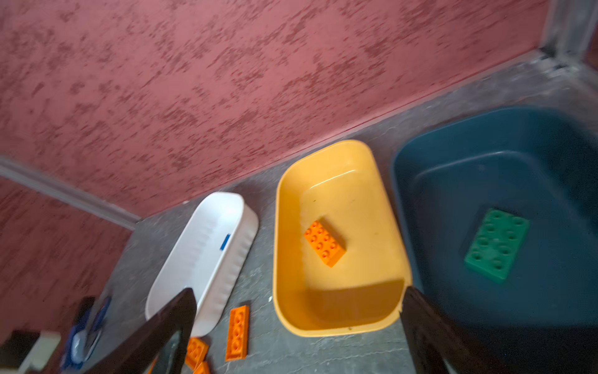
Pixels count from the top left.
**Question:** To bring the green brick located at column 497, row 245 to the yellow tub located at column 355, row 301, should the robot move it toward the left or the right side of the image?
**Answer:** Left.

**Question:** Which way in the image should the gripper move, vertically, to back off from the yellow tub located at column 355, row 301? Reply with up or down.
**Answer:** Up.

